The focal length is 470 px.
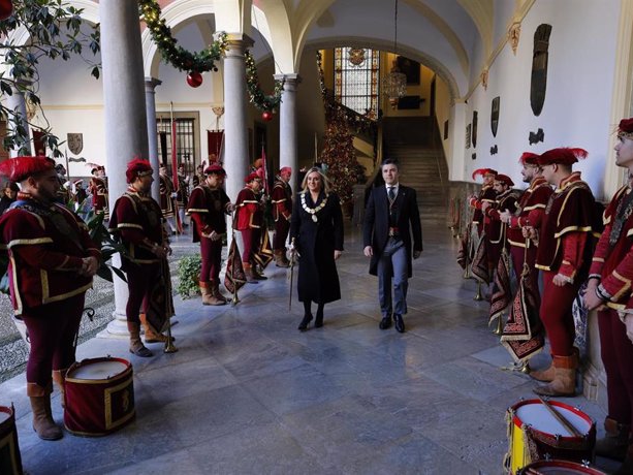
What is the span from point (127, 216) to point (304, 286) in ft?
5.91

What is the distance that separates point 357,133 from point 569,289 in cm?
1583

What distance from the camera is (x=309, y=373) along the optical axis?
147 inches

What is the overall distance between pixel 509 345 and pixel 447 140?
46.2 feet

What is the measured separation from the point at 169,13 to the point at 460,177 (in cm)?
890

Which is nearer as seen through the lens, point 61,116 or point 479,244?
point 479,244

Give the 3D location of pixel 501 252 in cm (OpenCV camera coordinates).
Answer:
(211, 17, 540)

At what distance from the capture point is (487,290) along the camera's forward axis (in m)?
6.13

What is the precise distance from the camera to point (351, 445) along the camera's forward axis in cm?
274

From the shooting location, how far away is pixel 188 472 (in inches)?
98.6

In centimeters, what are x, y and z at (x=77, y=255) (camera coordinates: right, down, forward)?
(-148, 11, 295)

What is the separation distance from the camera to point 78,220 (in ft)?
10.1

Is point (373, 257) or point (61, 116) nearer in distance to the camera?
point (373, 257)

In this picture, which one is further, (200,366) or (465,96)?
(465,96)

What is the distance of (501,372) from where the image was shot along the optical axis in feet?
12.3

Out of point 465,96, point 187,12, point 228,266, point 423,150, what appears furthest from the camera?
point 423,150

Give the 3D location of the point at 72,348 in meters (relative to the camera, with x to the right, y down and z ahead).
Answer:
(-1.62, 0.74, 3.16)

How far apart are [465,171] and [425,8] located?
14.3 feet

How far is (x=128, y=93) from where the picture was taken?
4.19m

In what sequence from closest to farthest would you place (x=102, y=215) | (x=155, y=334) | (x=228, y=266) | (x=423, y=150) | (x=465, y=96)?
1. (x=102, y=215)
2. (x=155, y=334)
3. (x=228, y=266)
4. (x=465, y=96)
5. (x=423, y=150)

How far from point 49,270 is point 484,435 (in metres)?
2.73

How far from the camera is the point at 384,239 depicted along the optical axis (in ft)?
15.4

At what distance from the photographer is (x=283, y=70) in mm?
10680
